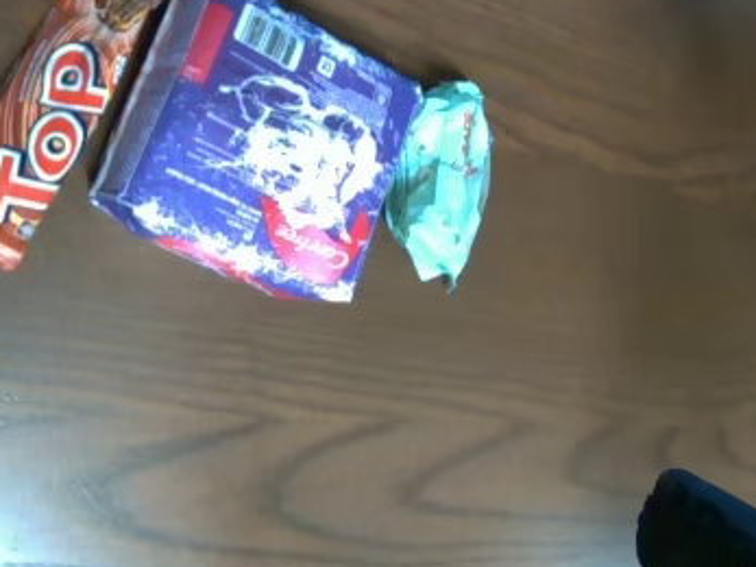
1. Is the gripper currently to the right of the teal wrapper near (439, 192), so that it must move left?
no
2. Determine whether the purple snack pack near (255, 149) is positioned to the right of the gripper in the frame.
no
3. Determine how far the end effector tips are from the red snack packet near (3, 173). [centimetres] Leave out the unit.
25.4
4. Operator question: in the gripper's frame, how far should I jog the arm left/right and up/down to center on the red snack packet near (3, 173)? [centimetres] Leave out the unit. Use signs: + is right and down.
(-12.8, 2.8)
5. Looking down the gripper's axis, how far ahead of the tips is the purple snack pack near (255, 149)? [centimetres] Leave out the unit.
23.5
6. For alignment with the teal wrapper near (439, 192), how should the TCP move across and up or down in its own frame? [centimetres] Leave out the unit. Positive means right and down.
(7.4, 6.5)
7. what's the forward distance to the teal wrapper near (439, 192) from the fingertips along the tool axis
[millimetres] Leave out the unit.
288
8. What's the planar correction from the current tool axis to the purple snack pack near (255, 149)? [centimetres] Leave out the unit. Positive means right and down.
(-2.1, 2.4)
